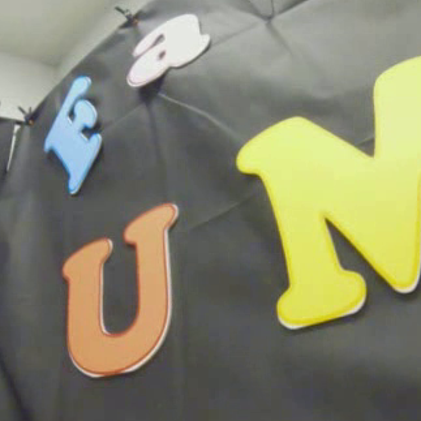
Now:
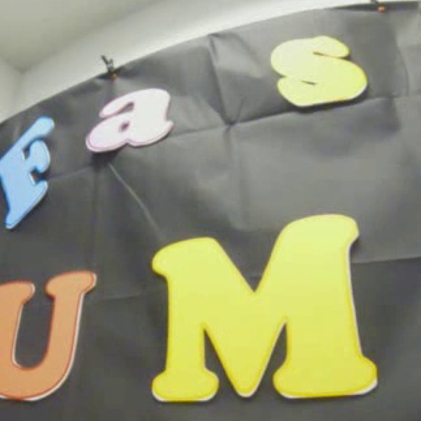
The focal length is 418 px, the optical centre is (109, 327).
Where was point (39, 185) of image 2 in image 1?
[93, 140]
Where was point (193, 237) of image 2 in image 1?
[276, 123]
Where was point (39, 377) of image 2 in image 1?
[135, 340]
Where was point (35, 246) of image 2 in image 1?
[104, 201]
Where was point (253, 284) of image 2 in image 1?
[367, 149]
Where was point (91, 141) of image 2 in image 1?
[133, 78]
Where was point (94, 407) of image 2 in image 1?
[206, 360]
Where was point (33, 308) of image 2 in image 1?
[114, 264]
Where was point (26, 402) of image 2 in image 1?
[125, 374]
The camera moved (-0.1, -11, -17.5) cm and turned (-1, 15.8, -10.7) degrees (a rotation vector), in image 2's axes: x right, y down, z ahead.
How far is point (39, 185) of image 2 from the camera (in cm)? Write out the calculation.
In image 1: (93, 140)
Lens distortion: too large to triangulate
Depth by eye ~ 102.3 cm
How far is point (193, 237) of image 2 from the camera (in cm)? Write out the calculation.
In image 1: (276, 123)
Lens distortion: too large to triangulate
Depth by eye ~ 70.0 cm
